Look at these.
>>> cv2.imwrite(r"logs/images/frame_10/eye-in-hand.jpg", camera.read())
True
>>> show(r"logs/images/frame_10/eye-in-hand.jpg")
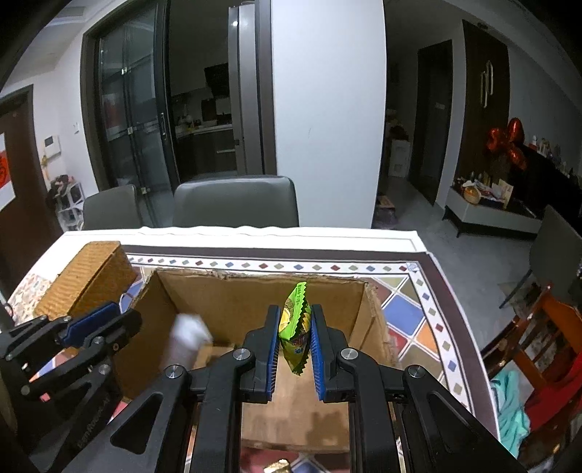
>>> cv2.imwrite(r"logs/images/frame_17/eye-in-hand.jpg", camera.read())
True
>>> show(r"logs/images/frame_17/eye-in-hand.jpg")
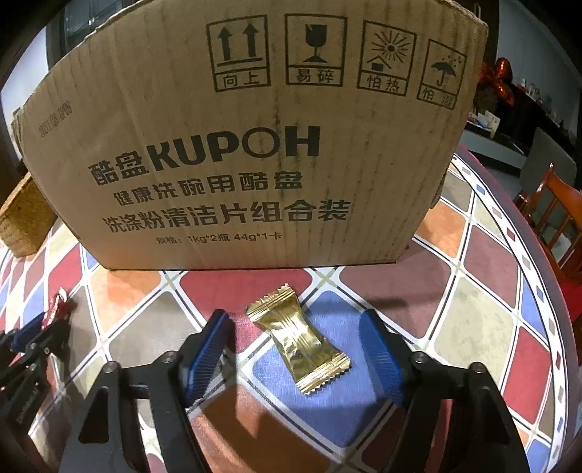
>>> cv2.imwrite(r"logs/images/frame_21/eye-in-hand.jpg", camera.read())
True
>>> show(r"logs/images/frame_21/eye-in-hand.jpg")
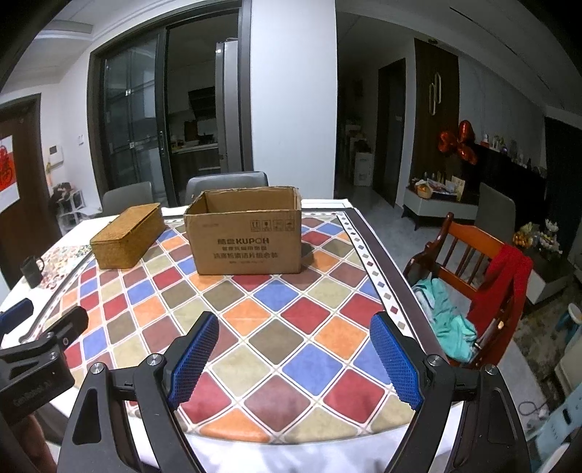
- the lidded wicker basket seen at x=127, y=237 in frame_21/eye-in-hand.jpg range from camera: 477 millimeters
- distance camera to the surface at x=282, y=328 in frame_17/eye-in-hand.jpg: 113 millimeters
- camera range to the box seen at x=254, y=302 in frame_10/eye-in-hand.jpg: 229 millimeters
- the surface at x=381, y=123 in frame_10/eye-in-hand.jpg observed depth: 1013 millimeters
